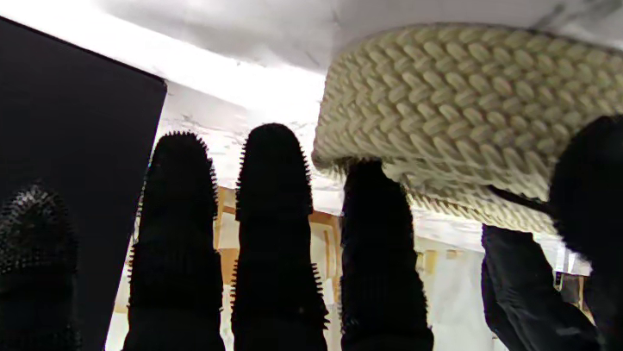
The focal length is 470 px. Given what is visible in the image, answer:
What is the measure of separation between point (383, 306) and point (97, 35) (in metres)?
0.124

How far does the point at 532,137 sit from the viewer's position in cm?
9.1

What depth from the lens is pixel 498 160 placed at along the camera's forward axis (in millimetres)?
92

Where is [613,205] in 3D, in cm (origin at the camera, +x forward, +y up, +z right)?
(6.8, -0.4, 4.1)

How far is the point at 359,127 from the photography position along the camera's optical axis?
0.347 ft

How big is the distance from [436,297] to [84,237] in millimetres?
1204

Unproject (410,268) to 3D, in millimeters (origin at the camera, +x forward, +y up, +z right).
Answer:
(120, -23, 24)

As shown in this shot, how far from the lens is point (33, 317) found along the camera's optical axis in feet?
0.293

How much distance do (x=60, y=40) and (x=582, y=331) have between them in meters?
0.238

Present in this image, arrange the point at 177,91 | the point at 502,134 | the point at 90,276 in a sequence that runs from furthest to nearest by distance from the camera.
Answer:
the point at 177,91, the point at 90,276, the point at 502,134

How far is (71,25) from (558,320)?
0.223m

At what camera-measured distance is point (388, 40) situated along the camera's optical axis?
0.108m

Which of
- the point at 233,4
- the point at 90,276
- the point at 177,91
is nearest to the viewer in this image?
the point at 233,4

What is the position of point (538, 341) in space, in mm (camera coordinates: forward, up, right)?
(218, -72, 98)

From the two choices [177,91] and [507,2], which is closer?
[507,2]

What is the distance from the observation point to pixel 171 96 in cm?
20.9

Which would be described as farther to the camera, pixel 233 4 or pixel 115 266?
pixel 115 266

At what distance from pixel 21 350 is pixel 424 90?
9.3cm

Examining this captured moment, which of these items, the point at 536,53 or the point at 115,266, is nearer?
the point at 536,53

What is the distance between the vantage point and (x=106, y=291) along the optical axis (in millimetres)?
173

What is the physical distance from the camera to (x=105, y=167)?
0.562 feet

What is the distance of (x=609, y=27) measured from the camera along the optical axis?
96mm

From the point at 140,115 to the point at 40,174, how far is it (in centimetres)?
4.3
